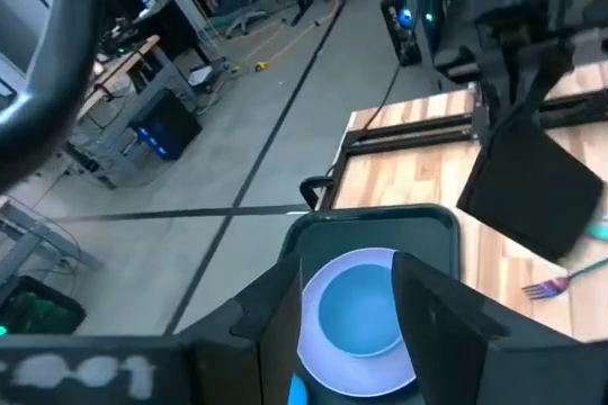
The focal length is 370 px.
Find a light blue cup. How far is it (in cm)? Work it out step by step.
Location: (357, 311)
Opposite edges: (350, 268), (364, 357)
Span in the image = √((364 - 350)² + (357 - 268)²) = 90 px
Real span ≈ 13.6 cm
Depth = focal length · real span / span in the image = 370 · 13.6 / 90 = 55.9 cm
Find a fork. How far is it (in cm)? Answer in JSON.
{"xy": [547, 288], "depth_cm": 52.5}
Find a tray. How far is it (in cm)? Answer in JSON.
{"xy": [416, 230], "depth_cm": 68.5}
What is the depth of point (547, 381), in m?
0.046
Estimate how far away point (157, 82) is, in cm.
338.0
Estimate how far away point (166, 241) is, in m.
2.543
